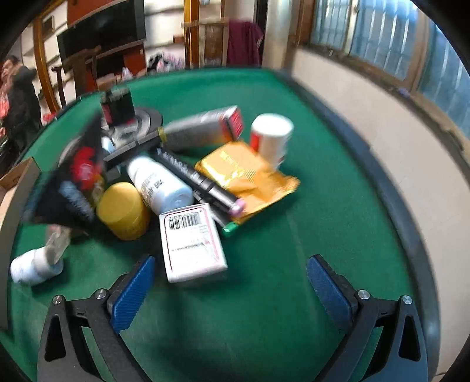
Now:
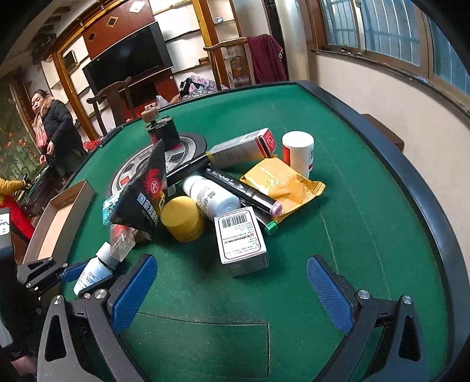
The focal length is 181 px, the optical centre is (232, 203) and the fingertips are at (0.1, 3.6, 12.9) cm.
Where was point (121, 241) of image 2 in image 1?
[54, 238]
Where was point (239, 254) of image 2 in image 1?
[190, 269]
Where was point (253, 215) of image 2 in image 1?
[208, 215]
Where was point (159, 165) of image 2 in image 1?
[94, 144]
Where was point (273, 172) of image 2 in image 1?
[236, 160]
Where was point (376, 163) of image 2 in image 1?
[350, 164]
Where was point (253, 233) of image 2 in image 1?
[209, 240]
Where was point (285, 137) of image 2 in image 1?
[256, 120]
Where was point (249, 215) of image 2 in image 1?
[204, 215]
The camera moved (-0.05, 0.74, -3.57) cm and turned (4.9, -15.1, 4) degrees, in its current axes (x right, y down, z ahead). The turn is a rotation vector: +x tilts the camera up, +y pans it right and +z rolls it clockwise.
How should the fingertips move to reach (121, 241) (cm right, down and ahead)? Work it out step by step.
Match in image 1: (54, 238)
Lens distortion: too large to triangulate
Estimated depth ≈ 16.7 cm
Right of the camera ≈ -12.1 cm
Down from the camera ≈ 4.2 cm
Offset = (right, down, depth) - fingertips = (-12.1, 4.2, 16.7) - (0.1, 3.6, 12.9) = (-12.2, 0.6, 3.8) cm
Between the fingers? no
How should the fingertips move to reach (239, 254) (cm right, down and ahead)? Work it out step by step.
Match in image 1: (190, 269)
Lens distortion: small
Without the rotation = (190, 269) rotated by (-4.9, 15.1, -4) degrees = (243, 287)
Shift in y = 287 - 254 = 33 px
Pixels from centre = 287 - 203 = 84 px
Depth = (focal length * move down - pixels from centre * move ahead) / shift = (181 * 0.74 - 84 * (-3.57)) / 33 = (133.94 - (-299.88)) / 33 = 433.82 / 33 = 13.1 cm
Right of the camera ≈ 0.6 cm
Down from the camera ≈ 3.9 cm
Offset = (right, down, depth) - fingertips = (0.6, 3.9, 13.1) - (0.1, 3.6, 12.9) = (0.5, 0.3, 0.2) cm
Between the fingers? yes
